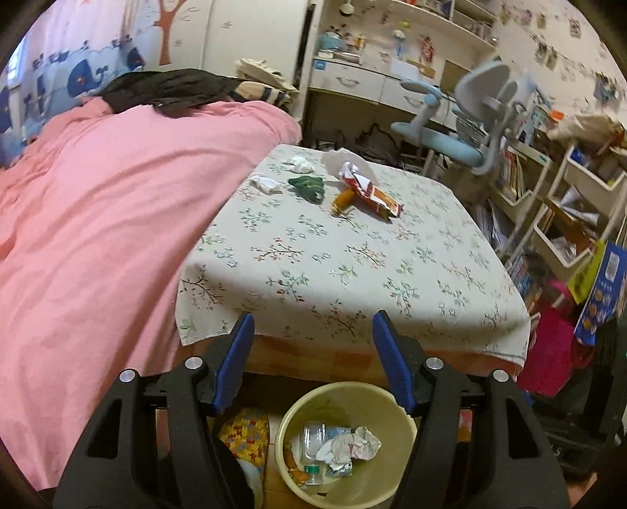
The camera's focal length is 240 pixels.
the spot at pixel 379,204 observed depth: 38.3 centimetres
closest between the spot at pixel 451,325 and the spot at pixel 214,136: the spot at pixel 451,325
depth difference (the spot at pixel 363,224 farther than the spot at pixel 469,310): 11.2 centimetres
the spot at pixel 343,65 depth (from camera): 102.9 centimetres
